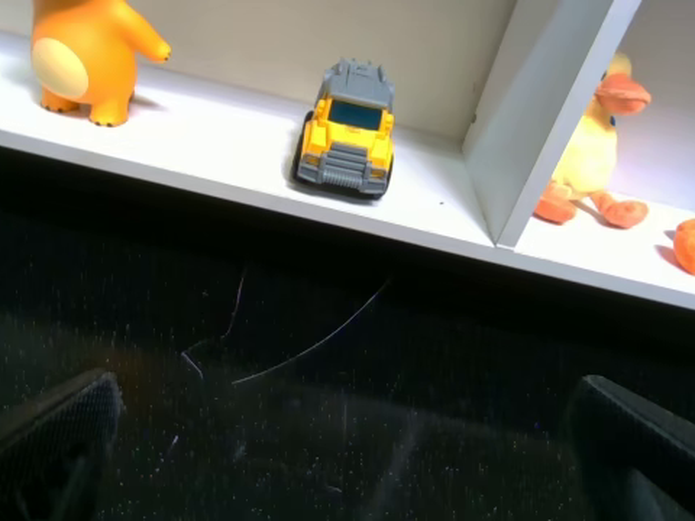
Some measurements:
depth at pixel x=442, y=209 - 33.6 centimetres
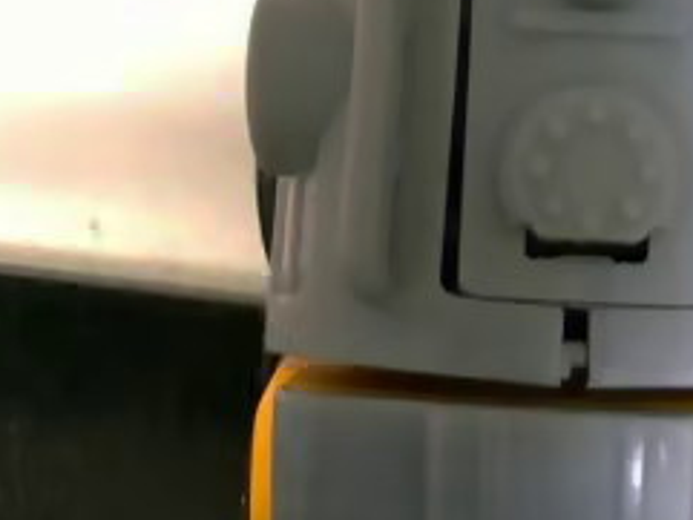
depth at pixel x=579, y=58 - 6.5 centimetres
